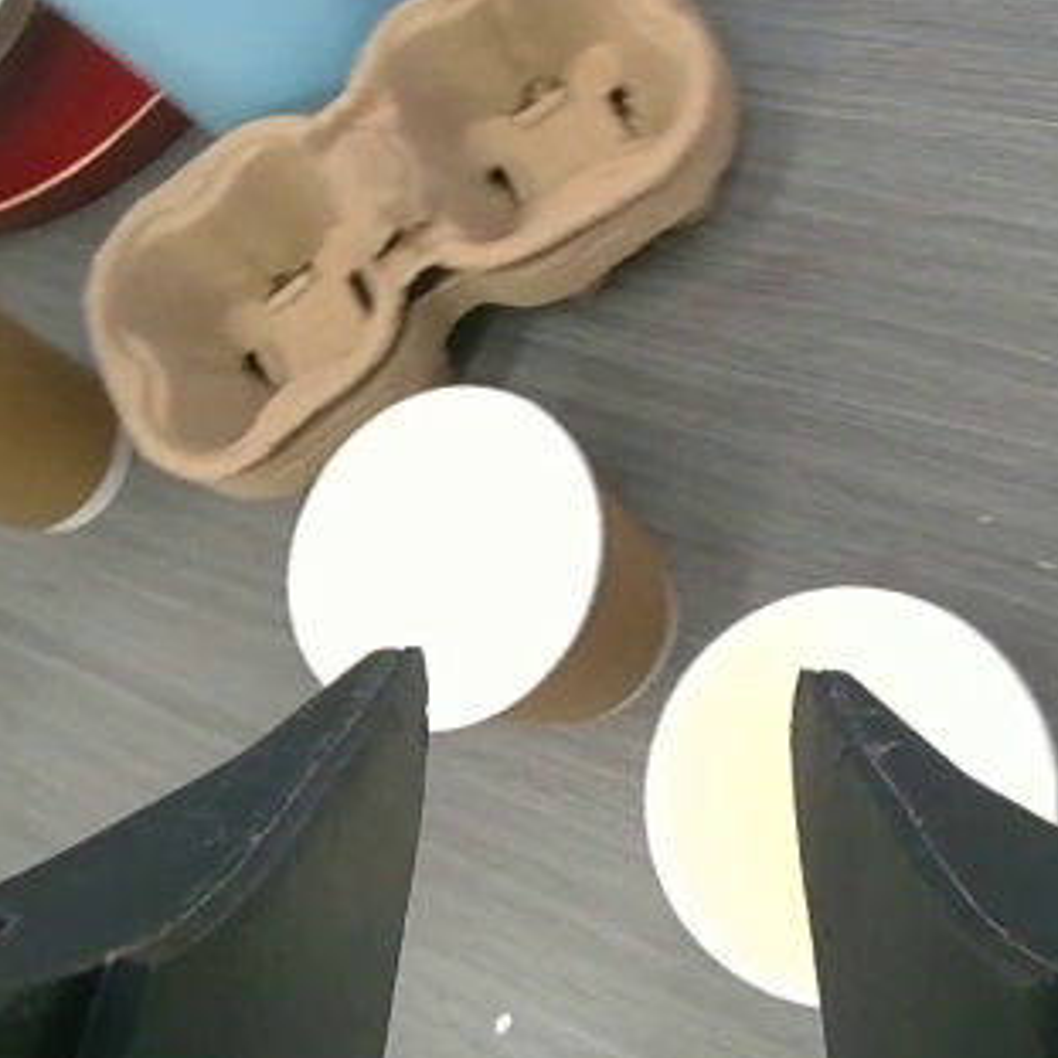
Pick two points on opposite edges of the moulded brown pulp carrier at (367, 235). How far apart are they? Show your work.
Real span ≈ 21.3 cm
Edges: (116, 408), (693, 11)
Span in the image = √((693 − 116)² + (408 − 11)²) = 700 px
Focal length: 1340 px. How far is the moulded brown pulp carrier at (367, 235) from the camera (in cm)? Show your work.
Depth = focal length × real span ÷ span in the image = 1340 × 21.3 ÷ 700 = 40.8 cm
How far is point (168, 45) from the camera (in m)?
0.41
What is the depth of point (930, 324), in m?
0.40
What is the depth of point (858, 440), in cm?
39.7
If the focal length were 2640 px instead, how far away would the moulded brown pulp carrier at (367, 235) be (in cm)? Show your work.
Depth = focal length × real span ÷ span in the image = 2640 × 21.3 ÷ 700 = 80.3 cm
